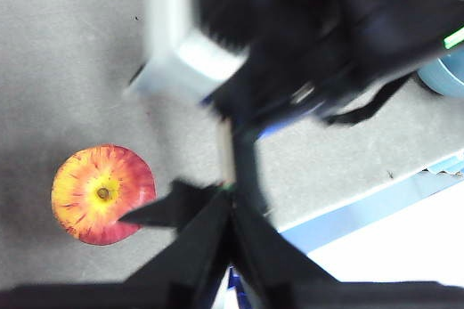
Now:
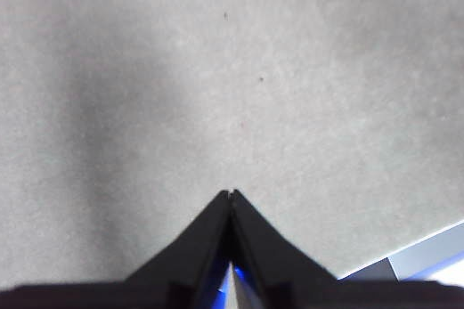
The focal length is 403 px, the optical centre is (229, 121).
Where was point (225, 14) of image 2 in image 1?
[136, 17]
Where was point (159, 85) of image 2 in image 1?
[69, 74]
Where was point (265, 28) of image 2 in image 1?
hidden
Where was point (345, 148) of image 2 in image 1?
hidden
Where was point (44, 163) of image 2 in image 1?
out of view
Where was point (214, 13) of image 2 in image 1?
[125, 15]
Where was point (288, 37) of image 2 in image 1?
hidden
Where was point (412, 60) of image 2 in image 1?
hidden
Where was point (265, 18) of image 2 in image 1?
hidden
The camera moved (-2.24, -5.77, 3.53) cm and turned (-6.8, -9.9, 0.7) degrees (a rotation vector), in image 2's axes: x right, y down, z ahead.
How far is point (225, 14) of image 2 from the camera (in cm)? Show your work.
Match in image 1: (136, 17)
Lens distortion: small
With the camera's turn undone = (136, 17) rotated by (6.8, 9.9, -0.7) degrees = (204, -32)
Shift in y = -32 − 14 = -46 px
Pixels from centre = -32 − 121 = -153 px
Depth = (focal length × move down − pixels from centre × move ahead) ÷ shift = (403 × (-5.77) − (-153) × 3.53) ÷ (-46) = (-2325.31 − (-540.09)) ÷ (-46) = -1785.22 ÷ (-46) = 38.8 cm
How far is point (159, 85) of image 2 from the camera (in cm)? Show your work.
Match in image 1: (69, 74)
Lens distortion: small
With the camera's turn undone = (69, 74) rotated by (6.8, 9.9, -0.7) degrees = (142, 30)
Shift in y = 30 − 85 = -55 px
Pixels from centre = 30 − 121 = -91 px
Depth = (focal length × move down − pixels from centre × move ahead) ÷ shift = (403 × (-5.77) − (-91) × 3.53) ÷ (-55) = (-2325.31 − (-321.23)) ÷ (-55) = -2004.08 ÷ (-55) = 36.4 cm
